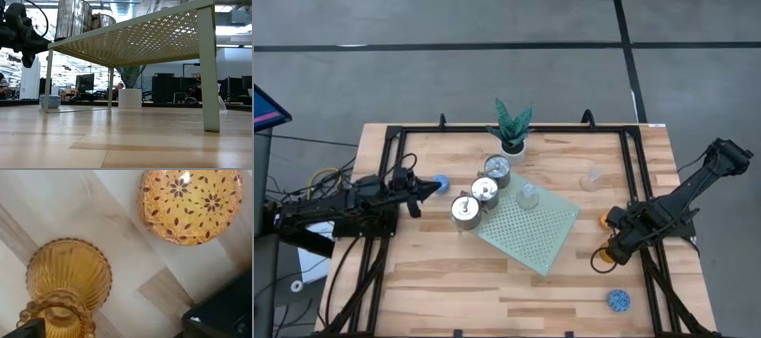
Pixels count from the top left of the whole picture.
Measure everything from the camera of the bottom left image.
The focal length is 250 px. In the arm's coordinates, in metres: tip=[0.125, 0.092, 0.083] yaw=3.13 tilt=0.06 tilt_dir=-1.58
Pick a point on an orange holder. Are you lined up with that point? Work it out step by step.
Orange holder: at (69, 274)
Spot straight below the gripper: (106, 281)
Error right in the image ≈ -0.025 m
Error up in the image ≈ 0.010 m
Image right, in the arm's axes = (cos(yaw), sin(yaw)) = (cos(3.13), sin(3.13)) = (-1.000, 0.012)
Image up, in the arm's axes = (-sin(yaw), cos(yaw)) = (-0.012, -1.000)
Move = error right · image right + error up · image up = -0.025 · (-1.000, 0.012) + 0.010 · (-0.012, -1.000) = (0.025, -0.010) m
New position = tip + move = (0.125, 0.092) + (0.025, -0.010) = (0.150, 0.082) m
Distance to move = √(0.025² + (-0.010)²) = 0.027 m
Lined up (within 0.02 m)? 0.027 ≥ 0.02, so no
